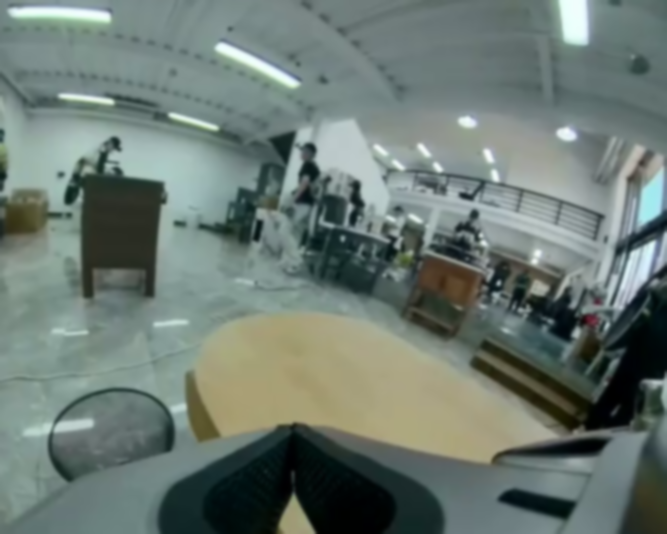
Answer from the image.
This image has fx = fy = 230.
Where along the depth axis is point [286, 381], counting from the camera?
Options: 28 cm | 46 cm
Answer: 28 cm
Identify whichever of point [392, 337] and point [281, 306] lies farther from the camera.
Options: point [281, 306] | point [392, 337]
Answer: point [281, 306]
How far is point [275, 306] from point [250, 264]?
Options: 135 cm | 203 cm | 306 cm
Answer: 135 cm
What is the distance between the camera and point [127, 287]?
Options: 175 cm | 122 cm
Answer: 122 cm
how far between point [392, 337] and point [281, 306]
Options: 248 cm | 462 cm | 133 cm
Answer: 133 cm
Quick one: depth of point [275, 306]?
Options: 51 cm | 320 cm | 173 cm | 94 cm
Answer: 173 cm
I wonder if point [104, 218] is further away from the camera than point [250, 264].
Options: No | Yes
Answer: No
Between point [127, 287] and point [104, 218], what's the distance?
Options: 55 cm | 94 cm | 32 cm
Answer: 55 cm
